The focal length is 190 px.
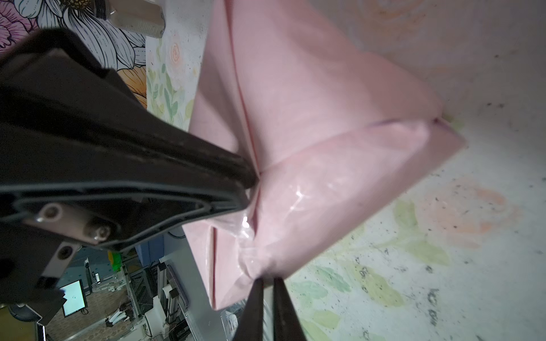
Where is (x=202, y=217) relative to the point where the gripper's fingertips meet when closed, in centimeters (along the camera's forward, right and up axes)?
(-1.7, -2.5, 3.7)

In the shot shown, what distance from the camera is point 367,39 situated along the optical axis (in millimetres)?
149

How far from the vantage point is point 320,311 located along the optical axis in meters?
0.238

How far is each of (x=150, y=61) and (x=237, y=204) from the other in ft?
1.872

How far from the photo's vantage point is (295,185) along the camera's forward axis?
0.189 feet

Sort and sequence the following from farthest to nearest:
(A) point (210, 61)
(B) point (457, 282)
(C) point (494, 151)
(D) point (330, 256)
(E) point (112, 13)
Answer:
(E) point (112, 13)
(D) point (330, 256)
(B) point (457, 282)
(C) point (494, 151)
(A) point (210, 61)

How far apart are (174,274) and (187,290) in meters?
0.113

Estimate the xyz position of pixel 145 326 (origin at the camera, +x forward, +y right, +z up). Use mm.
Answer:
(880, -567, -632)

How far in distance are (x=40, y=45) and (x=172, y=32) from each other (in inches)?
14.32

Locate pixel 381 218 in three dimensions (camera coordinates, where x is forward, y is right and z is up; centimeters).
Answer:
(16.8, 10.0, -3.1)

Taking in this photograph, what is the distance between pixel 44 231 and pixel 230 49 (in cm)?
9.0

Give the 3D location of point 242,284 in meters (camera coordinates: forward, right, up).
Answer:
(0.096, -0.013, -0.049)

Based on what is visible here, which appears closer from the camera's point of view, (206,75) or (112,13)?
(206,75)

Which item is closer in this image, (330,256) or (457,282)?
(457,282)

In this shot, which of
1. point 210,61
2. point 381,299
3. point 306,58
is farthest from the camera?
point 381,299

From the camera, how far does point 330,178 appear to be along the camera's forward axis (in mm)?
50

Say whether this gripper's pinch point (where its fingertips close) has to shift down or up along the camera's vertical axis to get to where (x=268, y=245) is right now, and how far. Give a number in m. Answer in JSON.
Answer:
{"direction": "up", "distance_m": 0.026}

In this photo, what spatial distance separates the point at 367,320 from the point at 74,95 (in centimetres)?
26.6

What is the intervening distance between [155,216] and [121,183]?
3.2 centimetres

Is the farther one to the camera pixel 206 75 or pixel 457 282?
pixel 457 282

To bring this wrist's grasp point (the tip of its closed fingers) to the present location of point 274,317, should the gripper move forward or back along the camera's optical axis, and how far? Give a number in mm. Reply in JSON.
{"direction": "back", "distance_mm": 25}

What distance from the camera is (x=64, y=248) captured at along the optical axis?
89 millimetres

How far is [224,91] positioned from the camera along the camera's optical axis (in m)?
0.071

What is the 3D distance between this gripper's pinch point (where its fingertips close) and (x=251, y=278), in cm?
1.0

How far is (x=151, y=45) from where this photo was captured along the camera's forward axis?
44.8cm

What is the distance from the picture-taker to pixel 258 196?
0.071 metres

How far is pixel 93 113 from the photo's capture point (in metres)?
0.060
